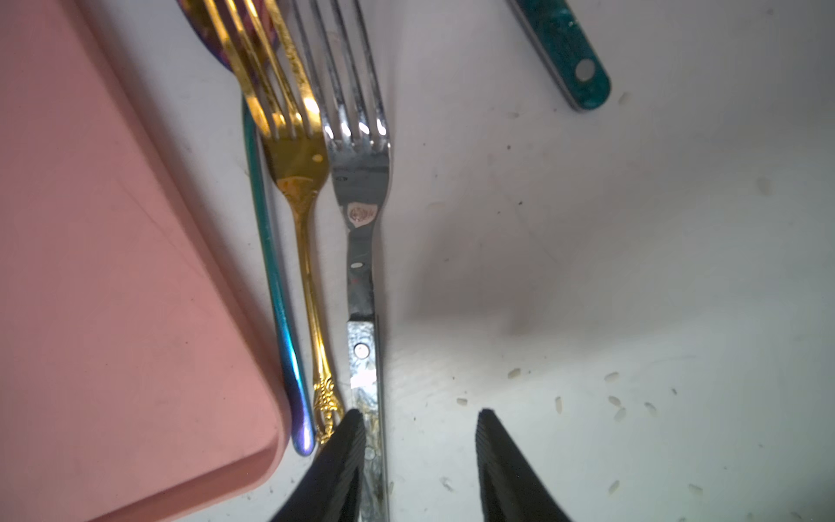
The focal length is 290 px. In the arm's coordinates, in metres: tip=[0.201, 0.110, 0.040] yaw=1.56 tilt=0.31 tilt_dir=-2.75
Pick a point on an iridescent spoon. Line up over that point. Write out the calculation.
Iridescent spoon: pixel (302, 433)
Where the gripper would land: (430, 367)
Offset right in the image: about -0.059 m
Offset up in the image: about -0.033 m
Image right, in the arm's axes = (cos(yaw), sin(yaw)) = (cos(1.56), sin(1.56)) = (0.011, 1.000)
Image up, in the arm's axes = (-sin(yaw), cos(yaw)) = (-1.000, 0.011)
Move = offset right * image right + offset up * image up = -0.059 * (0.011, 1.000) + (-0.033) * (-1.000, 0.011) = (0.032, -0.059) m
Goal = tip + move = (0.201, 0.110) + (0.032, -0.059) = (0.233, 0.051) m
Distance to move = sqrt(0.032^2 + (-0.059)^2) = 0.067 m
Lined up before the move (within 0.02 m)? 0.067 >= 0.02, so no
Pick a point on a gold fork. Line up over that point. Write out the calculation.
Gold fork: pixel (294, 144)
Where the gripper would land: (430, 367)
Offset right in the image: about -0.054 m
Offset up in the image: about 0.086 m
Image right, in the arm's axes = (cos(yaw), sin(yaw)) = (cos(1.56), sin(1.56)) = (0.011, 1.000)
Image up, in the arm's axes = (-sin(yaw), cos(yaw)) = (-1.000, 0.011)
Move = offset right * image right + offset up * image up = -0.054 * (0.011, 1.000) + 0.086 * (-1.000, 0.011) = (-0.087, -0.053) m
Goal = tip + move = (0.201, 0.110) + (-0.087, -0.053) = (0.114, 0.057) m
Distance to move = sqrt((-0.087)^2 + (-0.053)^2) = 0.102 m
Lined up before the move (within 0.02 m)? 0.102 >= 0.02, so no
